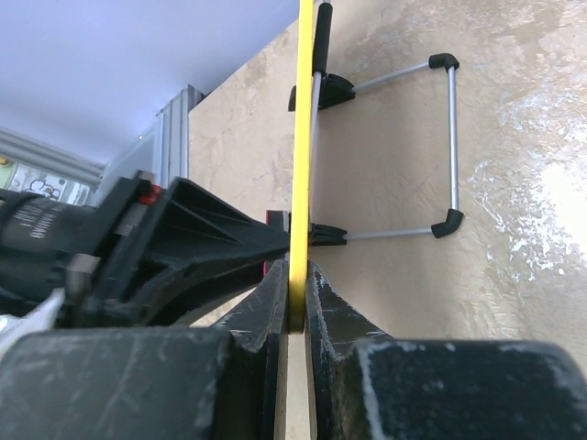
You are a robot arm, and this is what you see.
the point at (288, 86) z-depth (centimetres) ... 42.9
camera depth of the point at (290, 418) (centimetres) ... 30.7
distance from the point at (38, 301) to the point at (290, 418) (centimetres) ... 22.9
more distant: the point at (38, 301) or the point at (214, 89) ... point at (214, 89)
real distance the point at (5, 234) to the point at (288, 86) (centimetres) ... 34.5
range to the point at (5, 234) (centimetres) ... 15.0
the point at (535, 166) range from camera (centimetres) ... 24.0
